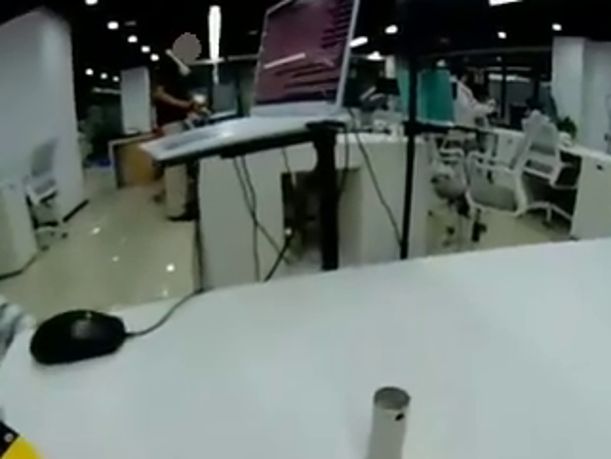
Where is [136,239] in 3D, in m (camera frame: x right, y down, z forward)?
(-1.412, 0.026, 3.184)

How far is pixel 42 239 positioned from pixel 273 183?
268.5 cm

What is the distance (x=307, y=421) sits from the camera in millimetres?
256

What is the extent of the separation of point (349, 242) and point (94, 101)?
456.2 cm

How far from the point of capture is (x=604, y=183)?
104.59 inches

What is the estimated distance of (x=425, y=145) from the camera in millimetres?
2117

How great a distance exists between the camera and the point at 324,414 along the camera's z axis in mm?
262

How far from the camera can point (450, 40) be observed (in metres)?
1.64

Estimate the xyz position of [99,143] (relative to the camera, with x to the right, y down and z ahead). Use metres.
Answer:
(-2.832, -1.334, 5.066)

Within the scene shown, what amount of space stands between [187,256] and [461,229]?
1869 mm

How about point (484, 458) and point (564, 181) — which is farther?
point (564, 181)

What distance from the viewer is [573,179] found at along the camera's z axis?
3048mm

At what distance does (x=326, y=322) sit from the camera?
383 mm

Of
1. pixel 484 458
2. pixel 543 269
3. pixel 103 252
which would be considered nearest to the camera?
pixel 484 458

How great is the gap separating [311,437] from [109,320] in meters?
0.24

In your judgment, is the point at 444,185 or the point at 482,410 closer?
the point at 482,410

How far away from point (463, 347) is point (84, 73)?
5950 millimetres

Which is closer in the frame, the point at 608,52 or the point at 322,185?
the point at 322,185

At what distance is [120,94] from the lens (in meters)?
4.99

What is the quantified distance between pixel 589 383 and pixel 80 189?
200.38 inches

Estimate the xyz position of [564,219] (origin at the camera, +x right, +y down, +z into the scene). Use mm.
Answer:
(2518, -227, 3408)

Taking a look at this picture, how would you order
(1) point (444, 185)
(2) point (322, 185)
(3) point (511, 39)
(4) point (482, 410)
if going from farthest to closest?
1. (3) point (511, 39)
2. (1) point (444, 185)
3. (2) point (322, 185)
4. (4) point (482, 410)

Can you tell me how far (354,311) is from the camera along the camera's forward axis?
40.0cm
